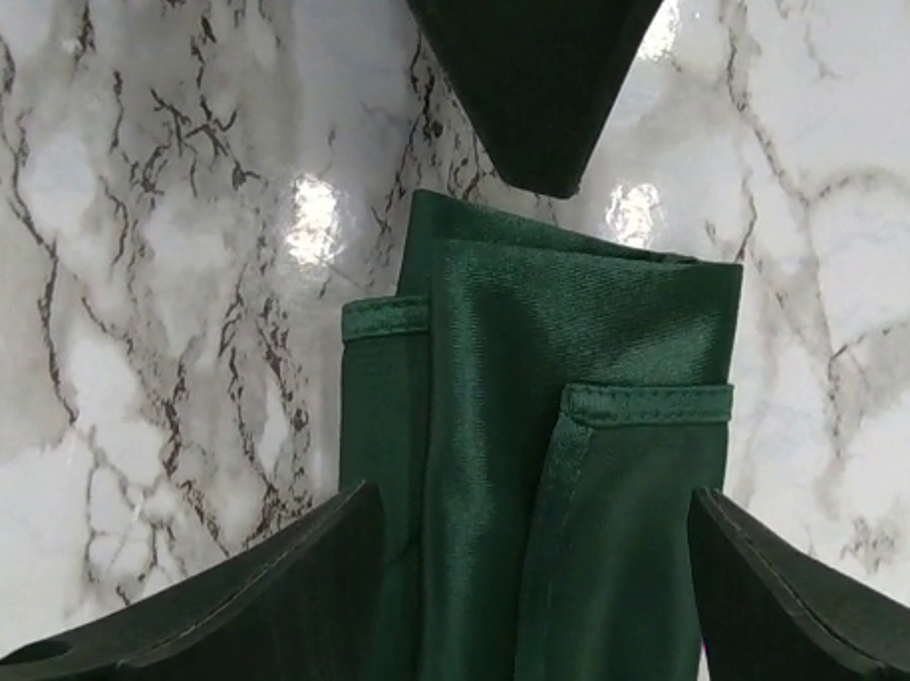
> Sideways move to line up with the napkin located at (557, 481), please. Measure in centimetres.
0.5 centimeters to the right
